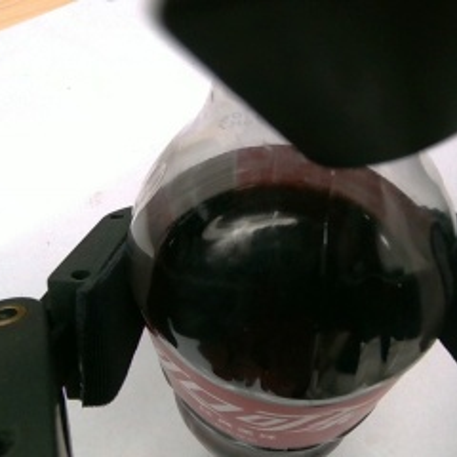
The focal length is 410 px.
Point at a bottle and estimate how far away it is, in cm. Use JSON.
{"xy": [288, 250], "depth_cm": 6.9}
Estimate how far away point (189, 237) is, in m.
0.073
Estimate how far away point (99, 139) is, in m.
0.293
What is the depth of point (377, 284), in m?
0.070
